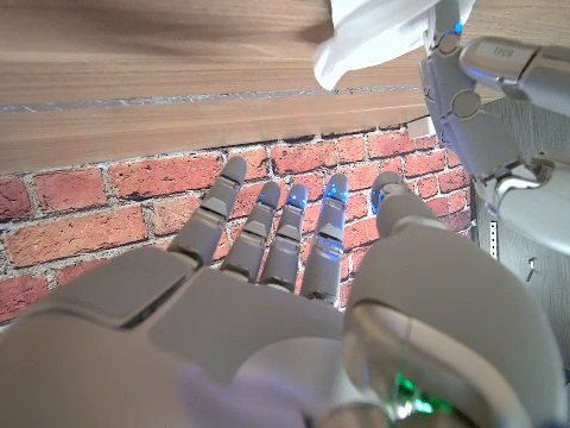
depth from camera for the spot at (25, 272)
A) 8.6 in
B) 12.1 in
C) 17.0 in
C
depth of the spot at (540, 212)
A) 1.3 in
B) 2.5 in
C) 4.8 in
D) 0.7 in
C
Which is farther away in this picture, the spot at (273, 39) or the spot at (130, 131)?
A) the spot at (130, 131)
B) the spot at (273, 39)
A
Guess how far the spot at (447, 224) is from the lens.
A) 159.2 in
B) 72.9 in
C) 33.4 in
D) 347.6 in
C
